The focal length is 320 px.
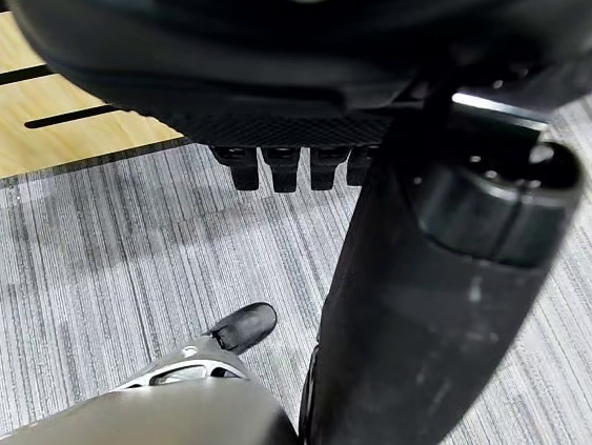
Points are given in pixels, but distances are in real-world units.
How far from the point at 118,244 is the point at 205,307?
0.679ft

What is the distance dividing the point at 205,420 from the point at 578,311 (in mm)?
852

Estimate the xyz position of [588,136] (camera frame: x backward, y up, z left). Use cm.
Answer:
(-79.7, 21.9, -74.4)

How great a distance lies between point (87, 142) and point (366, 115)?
2.033 ft

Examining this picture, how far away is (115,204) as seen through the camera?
636 mm

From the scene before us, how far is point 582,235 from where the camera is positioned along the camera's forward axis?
709 millimetres

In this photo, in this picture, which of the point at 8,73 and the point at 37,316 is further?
the point at 37,316

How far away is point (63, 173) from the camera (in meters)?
0.646

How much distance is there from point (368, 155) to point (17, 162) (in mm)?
656

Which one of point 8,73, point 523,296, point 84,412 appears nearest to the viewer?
point 523,296

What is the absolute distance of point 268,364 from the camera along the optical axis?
1.879 ft

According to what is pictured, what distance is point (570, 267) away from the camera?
0.681m

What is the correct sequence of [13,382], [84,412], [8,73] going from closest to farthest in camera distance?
[84,412], [8,73], [13,382]

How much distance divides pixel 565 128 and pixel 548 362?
1.876ft

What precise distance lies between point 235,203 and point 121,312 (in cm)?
28.7

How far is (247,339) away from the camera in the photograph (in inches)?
22.65

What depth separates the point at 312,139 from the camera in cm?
7.5

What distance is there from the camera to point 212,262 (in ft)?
2.028

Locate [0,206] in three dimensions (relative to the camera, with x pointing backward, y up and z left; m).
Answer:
(-0.622, 0.030, 0.564)

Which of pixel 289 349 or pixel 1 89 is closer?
pixel 1 89

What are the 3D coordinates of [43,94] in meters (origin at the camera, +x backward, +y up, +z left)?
(-0.422, 0.165, 0.325)

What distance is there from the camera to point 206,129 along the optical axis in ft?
0.236
